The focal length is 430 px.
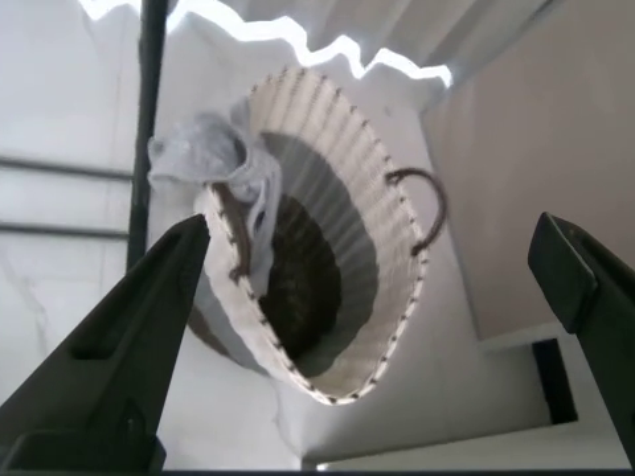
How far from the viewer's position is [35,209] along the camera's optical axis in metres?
0.90

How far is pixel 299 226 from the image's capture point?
1.01 m

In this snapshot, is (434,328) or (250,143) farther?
(434,328)

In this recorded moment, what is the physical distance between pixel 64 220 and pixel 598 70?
1261mm

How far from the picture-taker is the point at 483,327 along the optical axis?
119.9 cm

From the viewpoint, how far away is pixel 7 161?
2.998 ft

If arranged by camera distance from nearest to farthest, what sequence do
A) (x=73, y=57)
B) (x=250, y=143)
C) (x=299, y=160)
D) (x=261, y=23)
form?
(x=250, y=143)
(x=299, y=160)
(x=73, y=57)
(x=261, y=23)

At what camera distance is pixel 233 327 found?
2.181 ft

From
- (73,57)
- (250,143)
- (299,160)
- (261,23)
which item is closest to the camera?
(250,143)

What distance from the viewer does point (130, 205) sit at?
98.2 cm

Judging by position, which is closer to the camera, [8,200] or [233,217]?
[233,217]

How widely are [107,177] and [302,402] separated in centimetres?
67.7

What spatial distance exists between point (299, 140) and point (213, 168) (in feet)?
1.18

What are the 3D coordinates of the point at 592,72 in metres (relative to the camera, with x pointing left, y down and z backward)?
(-0.666, -0.403, -0.987)

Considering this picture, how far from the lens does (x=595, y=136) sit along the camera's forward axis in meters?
0.97

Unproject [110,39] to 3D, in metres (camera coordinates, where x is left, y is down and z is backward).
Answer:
(0.531, -0.513, -1.114)

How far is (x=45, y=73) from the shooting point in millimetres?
1018

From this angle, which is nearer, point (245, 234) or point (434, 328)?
point (245, 234)

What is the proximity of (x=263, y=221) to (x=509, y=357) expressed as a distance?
3.271 feet

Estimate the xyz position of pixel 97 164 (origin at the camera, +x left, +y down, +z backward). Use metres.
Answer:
(0.498, -0.167, -0.987)

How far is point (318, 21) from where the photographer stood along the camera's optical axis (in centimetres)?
126.8

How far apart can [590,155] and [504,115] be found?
291 millimetres

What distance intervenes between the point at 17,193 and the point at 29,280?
0.19m
